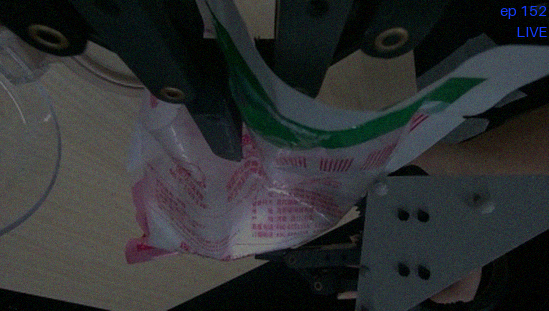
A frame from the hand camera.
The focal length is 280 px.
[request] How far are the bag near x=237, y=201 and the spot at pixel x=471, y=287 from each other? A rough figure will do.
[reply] 127 millimeters
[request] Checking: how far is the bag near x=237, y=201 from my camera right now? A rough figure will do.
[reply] 136 millimeters
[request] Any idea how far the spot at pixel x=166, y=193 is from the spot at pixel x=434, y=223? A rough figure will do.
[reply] 121 millimeters
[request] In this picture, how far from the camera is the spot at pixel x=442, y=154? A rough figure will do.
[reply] 193 millimeters
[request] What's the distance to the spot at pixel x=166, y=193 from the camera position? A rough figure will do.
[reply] 143 millimeters
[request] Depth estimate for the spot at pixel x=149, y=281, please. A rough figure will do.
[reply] 465 millimeters
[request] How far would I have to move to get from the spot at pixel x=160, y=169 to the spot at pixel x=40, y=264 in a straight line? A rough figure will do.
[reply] 368 millimeters
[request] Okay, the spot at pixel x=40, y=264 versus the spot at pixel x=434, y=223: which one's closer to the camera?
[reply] the spot at pixel x=434, y=223
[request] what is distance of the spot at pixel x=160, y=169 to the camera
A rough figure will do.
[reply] 137 millimeters
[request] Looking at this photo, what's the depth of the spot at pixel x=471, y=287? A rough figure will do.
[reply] 143 millimeters
